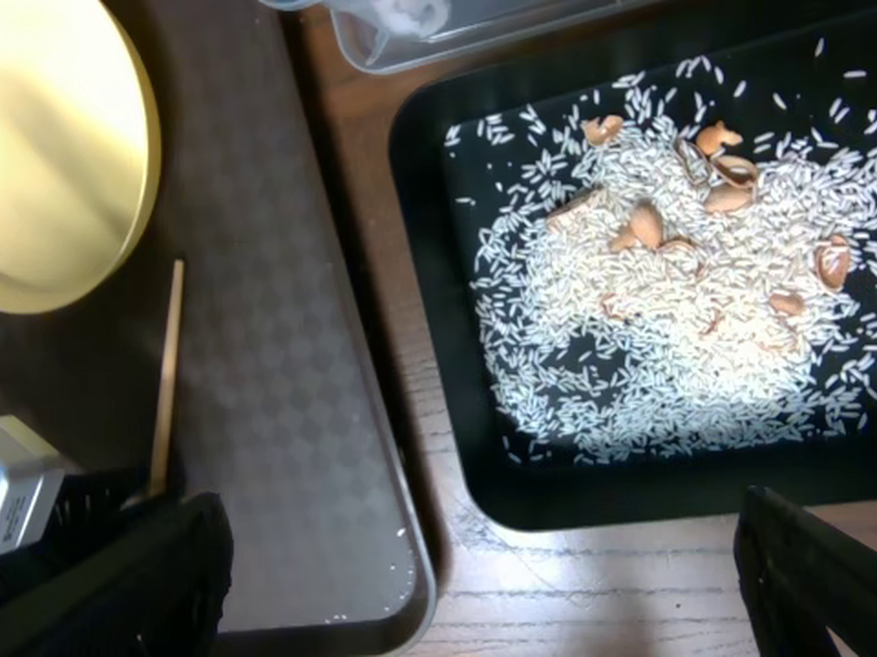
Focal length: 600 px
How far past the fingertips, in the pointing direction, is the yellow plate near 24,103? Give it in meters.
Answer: 0.261 meters
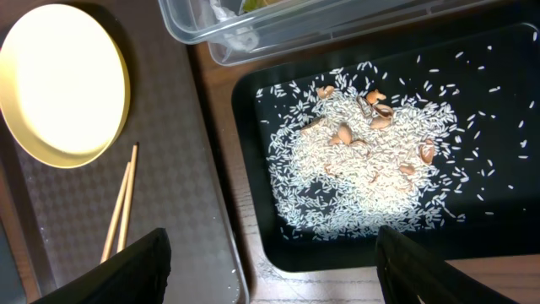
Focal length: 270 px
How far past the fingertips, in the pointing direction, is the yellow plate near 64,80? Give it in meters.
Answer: 0.264 meters
